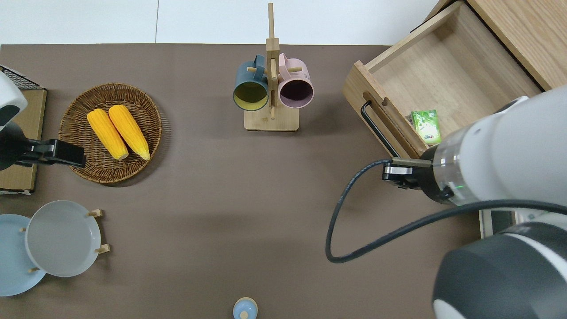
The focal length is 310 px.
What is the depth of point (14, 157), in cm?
40.5
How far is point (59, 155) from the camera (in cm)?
43.7
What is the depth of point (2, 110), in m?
0.35
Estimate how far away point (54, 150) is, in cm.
43.1
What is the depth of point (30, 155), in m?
0.43
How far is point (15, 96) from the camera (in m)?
0.35
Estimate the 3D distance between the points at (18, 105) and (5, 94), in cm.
1.6
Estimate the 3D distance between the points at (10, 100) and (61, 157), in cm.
11.3
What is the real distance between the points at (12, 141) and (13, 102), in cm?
7.4
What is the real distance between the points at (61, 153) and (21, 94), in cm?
10.5
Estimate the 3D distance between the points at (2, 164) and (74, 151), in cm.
9.1
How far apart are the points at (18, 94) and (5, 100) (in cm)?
1.4
